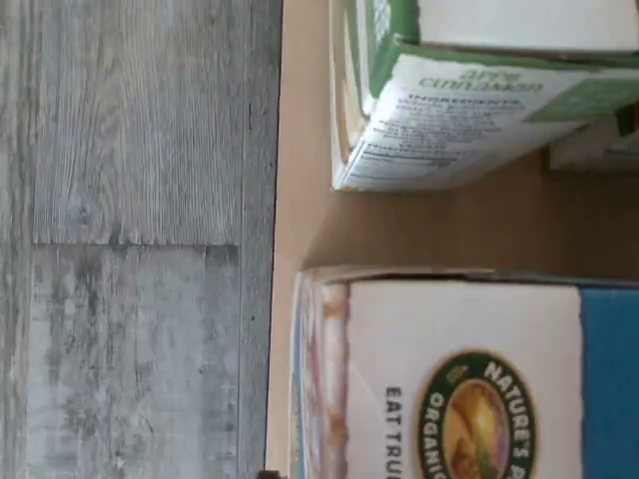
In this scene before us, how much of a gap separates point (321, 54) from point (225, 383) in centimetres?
20.9

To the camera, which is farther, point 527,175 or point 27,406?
point 27,406

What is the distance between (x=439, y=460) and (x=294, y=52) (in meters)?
0.254

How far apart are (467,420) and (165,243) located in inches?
12.30

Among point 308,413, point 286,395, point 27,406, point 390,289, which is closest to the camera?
point 390,289

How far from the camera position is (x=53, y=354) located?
38.4 cm

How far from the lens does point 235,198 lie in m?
0.390

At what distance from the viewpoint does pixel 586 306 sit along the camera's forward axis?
10.9 centimetres

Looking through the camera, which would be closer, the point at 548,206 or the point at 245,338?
the point at 548,206

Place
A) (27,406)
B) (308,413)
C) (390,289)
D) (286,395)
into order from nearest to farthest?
1. (390,289)
2. (308,413)
3. (286,395)
4. (27,406)

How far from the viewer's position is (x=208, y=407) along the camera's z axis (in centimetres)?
38.4

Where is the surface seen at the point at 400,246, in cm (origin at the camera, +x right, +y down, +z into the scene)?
(3.8, -0.2, 31.1)

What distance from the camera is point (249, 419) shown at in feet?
1.259

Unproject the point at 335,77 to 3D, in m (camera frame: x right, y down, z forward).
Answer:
(0.003, -0.067, 0.234)

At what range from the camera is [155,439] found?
382mm

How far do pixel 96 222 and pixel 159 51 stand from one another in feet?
0.387

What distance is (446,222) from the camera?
312 mm

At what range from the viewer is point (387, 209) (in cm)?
31.2

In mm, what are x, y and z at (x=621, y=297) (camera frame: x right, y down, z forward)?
(53, 9, 110)

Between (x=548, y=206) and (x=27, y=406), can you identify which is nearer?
(x=548, y=206)

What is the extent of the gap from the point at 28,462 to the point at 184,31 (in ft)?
0.959

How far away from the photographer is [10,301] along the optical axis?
38.5cm

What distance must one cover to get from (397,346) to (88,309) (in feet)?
1.066
